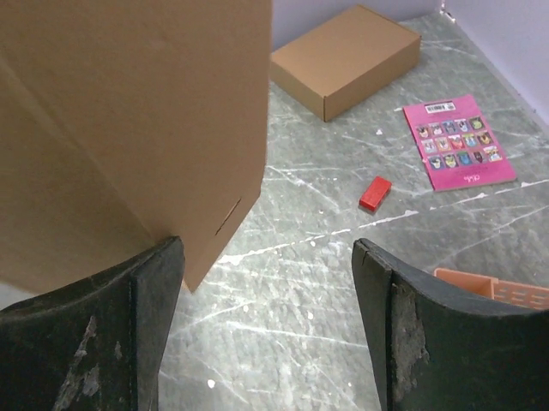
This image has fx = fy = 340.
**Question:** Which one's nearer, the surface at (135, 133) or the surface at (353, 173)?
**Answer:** the surface at (135, 133)

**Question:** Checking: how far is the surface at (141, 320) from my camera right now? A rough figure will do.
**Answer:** 4 inches

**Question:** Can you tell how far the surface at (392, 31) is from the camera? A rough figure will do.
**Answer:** 27 inches

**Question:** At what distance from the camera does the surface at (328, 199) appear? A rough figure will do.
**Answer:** 23 inches

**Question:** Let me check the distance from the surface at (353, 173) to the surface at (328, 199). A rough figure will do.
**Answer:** 3 inches

